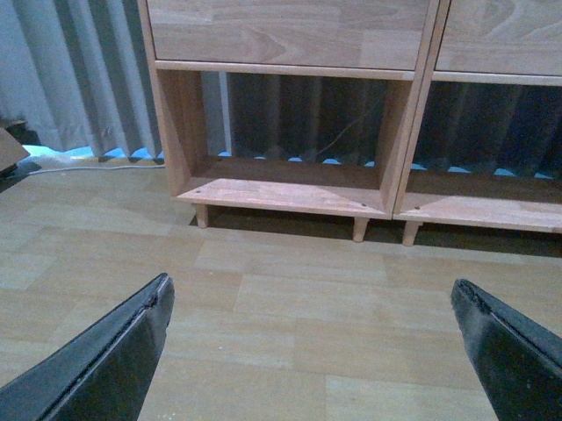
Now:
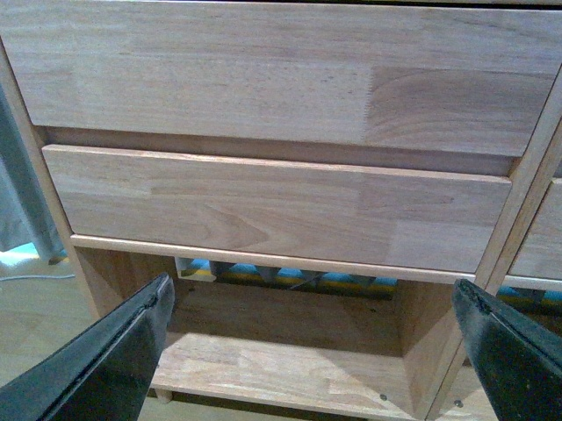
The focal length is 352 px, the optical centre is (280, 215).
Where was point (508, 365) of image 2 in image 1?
on the gripper
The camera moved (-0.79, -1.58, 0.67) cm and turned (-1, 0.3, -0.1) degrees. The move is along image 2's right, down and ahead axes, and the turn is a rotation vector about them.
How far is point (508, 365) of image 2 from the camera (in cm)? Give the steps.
Match in image 1: it moves with the camera, so can't triangulate
Depth ~ 7.9 cm
